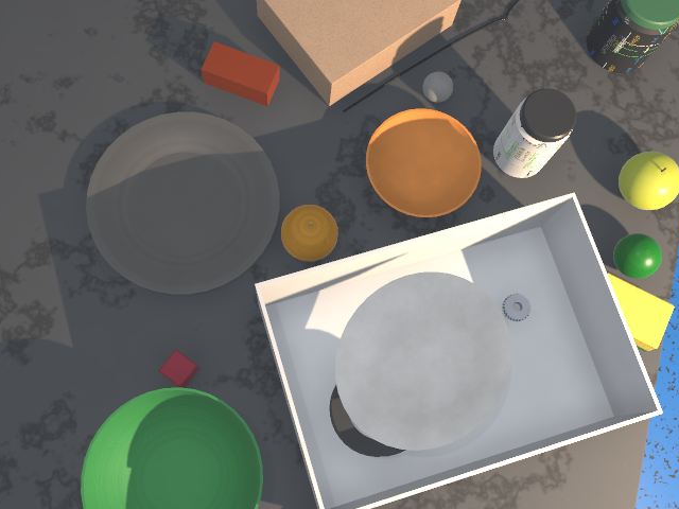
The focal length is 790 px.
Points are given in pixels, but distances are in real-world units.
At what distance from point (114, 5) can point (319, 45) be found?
0.299m

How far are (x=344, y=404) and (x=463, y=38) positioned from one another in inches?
20.90

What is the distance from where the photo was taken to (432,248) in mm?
946

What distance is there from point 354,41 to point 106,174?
1.172ft

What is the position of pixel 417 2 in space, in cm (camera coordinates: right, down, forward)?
(10.1, -32.6, 102.2)

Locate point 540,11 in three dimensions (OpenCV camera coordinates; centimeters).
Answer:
(28.0, -34.0, 110.4)

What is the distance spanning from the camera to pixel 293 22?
1.004 metres

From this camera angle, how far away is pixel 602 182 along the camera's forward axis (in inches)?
41.10

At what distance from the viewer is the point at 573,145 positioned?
3.461ft

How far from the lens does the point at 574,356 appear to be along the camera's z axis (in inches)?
38.56

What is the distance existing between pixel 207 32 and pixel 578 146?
0.522 m

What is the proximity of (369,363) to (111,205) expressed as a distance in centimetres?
37.9

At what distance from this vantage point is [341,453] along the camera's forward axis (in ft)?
3.057

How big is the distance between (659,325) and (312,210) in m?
0.444

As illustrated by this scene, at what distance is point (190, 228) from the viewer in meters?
0.989

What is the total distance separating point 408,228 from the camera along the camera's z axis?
1011mm

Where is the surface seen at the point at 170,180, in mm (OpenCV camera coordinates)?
(-217, -94, 1003)

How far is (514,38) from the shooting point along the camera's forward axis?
1090 mm
